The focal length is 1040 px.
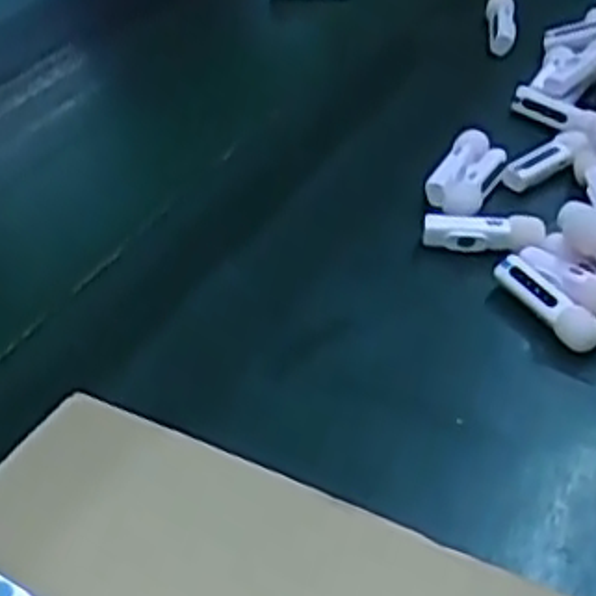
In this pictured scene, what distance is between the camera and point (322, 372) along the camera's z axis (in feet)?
1.549

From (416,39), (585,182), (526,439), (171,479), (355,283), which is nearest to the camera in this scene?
(171,479)

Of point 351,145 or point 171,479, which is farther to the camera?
point 351,145

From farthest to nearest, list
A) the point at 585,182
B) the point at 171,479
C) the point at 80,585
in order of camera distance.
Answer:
the point at 585,182 > the point at 171,479 > the point at 80,585

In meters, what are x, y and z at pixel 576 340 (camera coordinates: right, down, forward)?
(0.134, 0.020, 0.496)

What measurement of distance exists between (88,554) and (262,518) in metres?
0.064

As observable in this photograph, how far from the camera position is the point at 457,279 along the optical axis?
54.6 centimetres

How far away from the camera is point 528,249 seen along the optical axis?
533 mm

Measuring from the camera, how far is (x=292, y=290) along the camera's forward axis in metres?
0.515

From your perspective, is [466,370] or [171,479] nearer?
[171,479]

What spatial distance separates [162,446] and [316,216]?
0.601 ft

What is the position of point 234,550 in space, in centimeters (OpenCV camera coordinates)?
(-2.3, 9.0, 36.9)

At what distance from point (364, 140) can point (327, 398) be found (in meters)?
0.199

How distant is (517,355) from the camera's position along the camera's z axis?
49.2cm

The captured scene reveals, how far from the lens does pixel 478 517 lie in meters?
0.420

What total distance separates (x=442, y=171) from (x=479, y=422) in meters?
0.181

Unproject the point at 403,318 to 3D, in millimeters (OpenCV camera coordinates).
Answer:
(52, 10, 516)

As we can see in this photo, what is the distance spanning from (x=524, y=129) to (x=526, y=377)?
23.9 cm

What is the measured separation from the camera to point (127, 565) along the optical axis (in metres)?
0.364

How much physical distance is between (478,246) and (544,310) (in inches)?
2.33

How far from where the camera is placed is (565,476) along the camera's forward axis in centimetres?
43.8

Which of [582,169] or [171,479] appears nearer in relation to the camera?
[171,479]

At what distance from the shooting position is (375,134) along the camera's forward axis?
60.8 centimetres
